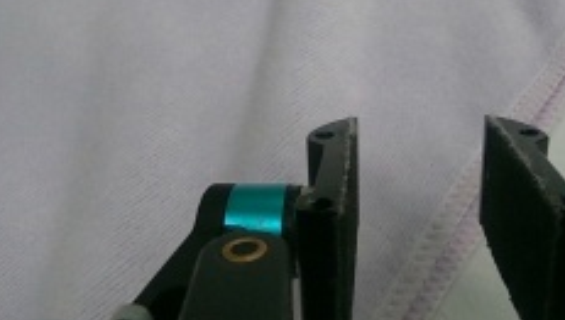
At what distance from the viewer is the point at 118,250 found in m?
0.14

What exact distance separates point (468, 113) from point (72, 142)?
114 millimetres

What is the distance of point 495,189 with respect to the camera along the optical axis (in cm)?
9.0

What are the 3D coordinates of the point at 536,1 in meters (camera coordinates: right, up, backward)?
(0.082, 0.052, -0.160)

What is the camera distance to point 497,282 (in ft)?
0.39

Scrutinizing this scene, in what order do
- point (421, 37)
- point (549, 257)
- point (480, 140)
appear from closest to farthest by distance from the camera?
point (549, 257), point (480, 140), point (421, 37)

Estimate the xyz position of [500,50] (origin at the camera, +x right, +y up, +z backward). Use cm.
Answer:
(6.6, 3.4, -15.3)

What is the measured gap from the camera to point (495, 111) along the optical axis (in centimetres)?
14.2

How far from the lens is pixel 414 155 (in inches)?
5.50

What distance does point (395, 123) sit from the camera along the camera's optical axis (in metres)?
0.15

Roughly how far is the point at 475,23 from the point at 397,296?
0.300 feet

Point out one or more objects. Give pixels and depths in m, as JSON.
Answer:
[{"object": "towel", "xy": [94, 35], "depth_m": 0.187}]

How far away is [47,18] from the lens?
19.6 cm

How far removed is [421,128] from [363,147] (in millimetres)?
17

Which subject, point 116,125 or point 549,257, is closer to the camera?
point 549,257

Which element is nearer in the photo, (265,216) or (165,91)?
(265,216)

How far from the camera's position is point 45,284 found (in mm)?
141
